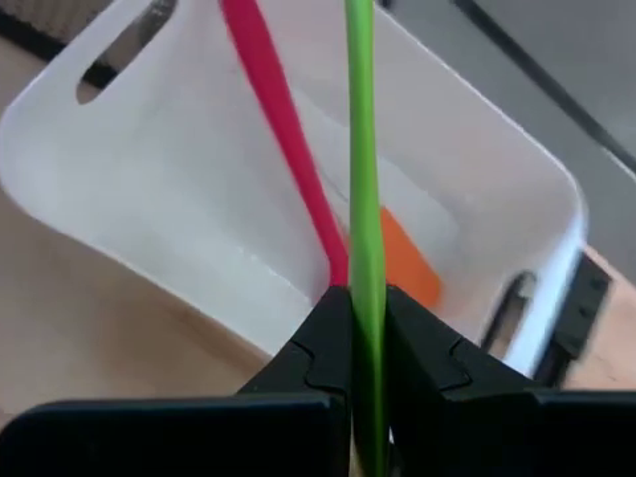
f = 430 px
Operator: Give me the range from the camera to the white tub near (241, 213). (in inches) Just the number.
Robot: 8.6
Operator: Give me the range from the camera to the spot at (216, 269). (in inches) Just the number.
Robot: 8.3
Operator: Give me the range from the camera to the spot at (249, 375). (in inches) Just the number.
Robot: 8.3
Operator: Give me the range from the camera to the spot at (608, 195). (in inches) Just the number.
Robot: 58.1
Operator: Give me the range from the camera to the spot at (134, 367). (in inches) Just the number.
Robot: 7.8
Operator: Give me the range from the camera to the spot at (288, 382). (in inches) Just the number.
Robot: 2.4
